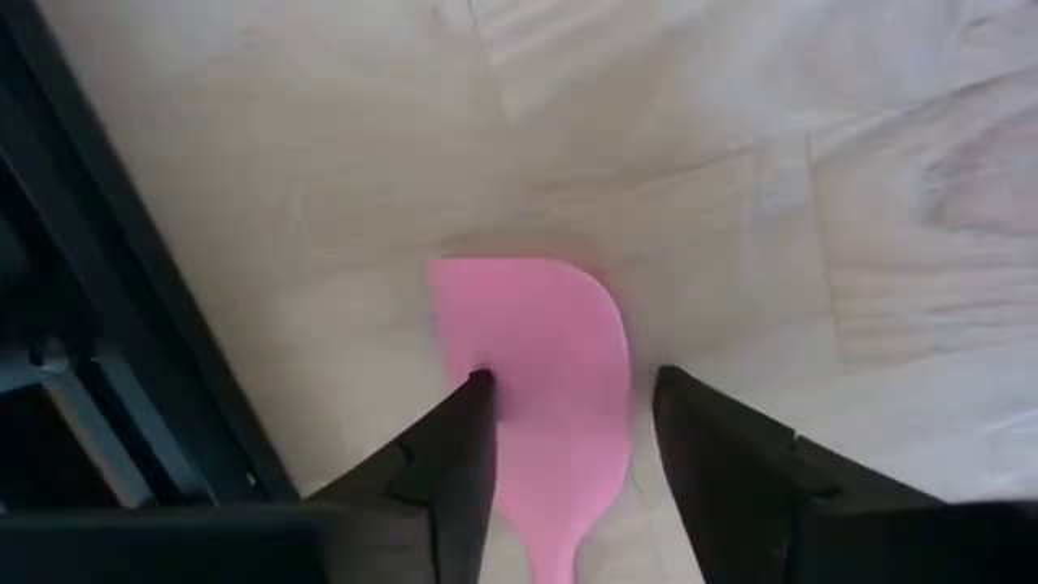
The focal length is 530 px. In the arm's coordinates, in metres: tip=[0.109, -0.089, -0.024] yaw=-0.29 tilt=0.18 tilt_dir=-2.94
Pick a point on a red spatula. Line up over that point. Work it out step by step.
Red spatula: at (527, 315)
Where the gripper would land: (571, 388)
Offset right in the image ≈ -0.009 m
Offset up in the image ≈ 0.017 m
Image right, in the arm's axes = (cos(yaw), sin(yaw)) = (cos(-0.29), sin(-0.29)) = (0.958, -0.286)
Image up, in the arm's axes = (-sin(yaw), cos(yaw)) = (0.286, 0.958)
Move = offset right × image right + offset up × image up = -0.009 × (0.958, -0.286) + 0.017 × (0.286, 0.958) = (-0.004, 0.019) m
Target = tip + move = (0.109, -0.089) + (-0.004, 0.019) = (0.105, -0.070) m
Length of the move = √((-0.004)² + 0.019²) = 0.019 m
Lined up before moving (within 0.02 m)? 0.019 < 0.02, so yes
